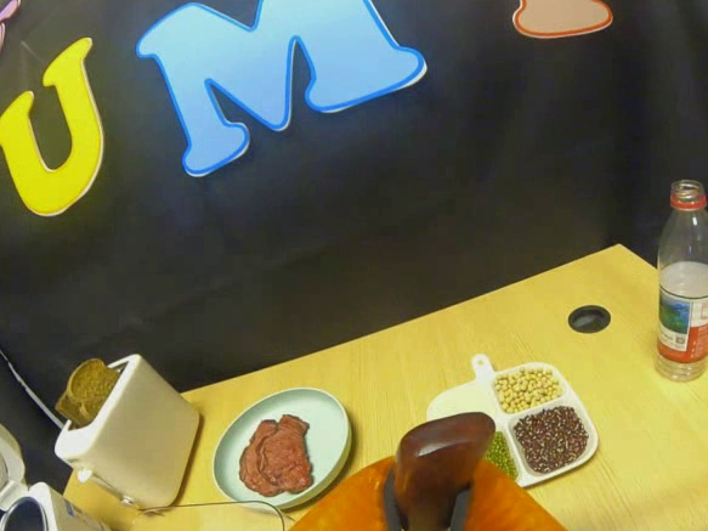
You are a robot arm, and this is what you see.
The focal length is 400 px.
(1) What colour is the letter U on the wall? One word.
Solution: Yellow
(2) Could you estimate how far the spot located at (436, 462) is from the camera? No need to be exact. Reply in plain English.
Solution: I'd say 9 cm.
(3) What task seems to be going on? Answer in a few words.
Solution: Handling food on a table
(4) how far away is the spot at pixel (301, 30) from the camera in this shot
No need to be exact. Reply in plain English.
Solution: Maybe 38 cm.
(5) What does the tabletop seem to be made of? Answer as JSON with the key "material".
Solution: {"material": "wood"}
